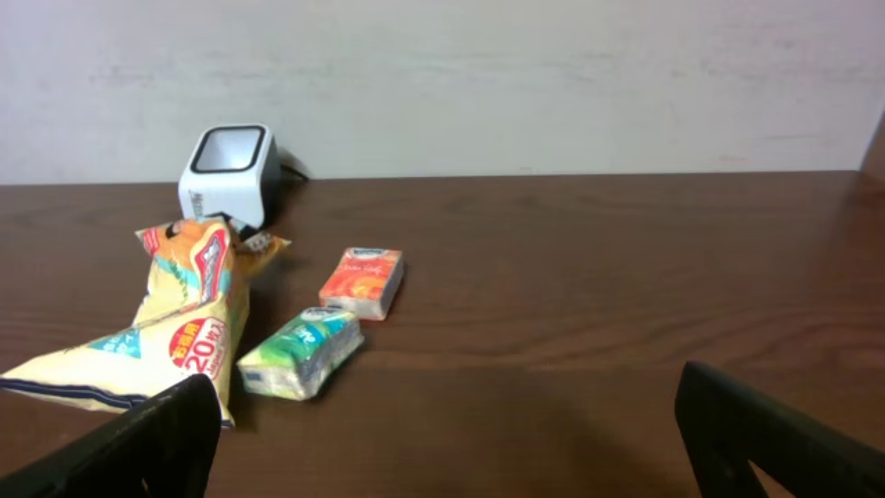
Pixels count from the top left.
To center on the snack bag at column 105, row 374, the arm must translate left.
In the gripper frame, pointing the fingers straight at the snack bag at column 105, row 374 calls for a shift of 19.4cm left and 10.3cm down.
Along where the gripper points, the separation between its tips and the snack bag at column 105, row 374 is 13.1cm.
